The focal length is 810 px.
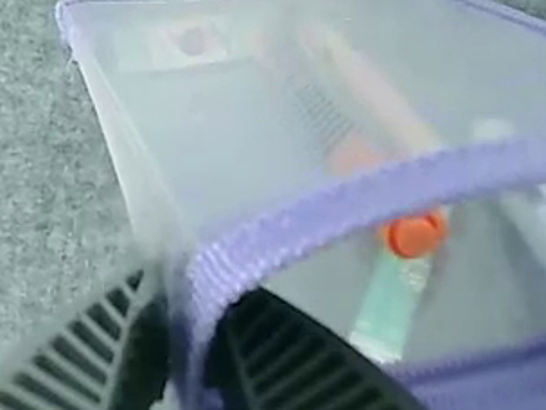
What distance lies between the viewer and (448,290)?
0.30 m

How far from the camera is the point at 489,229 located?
30.3 centimetres

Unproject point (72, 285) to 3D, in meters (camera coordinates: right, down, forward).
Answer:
(-0.072, 0.029, 0.292)

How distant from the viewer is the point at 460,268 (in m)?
0.30

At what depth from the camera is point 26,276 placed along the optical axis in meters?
0.29

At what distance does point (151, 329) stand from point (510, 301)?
208mm

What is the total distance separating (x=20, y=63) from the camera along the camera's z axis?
298mm

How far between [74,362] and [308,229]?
0.04m

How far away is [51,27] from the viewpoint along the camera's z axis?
300mm

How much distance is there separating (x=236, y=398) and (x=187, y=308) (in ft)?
0.05

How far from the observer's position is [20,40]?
0.980 feet

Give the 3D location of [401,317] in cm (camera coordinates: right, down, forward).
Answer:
(4.6, 4.0, 29.8)

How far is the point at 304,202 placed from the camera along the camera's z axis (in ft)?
0.37

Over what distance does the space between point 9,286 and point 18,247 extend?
1.4 cm

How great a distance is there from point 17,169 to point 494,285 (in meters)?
0.18

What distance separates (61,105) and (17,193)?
3.6 centimetres

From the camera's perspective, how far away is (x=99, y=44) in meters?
0.28

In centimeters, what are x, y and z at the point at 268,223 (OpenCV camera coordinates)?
(-0.1, 0.3, 11.2)
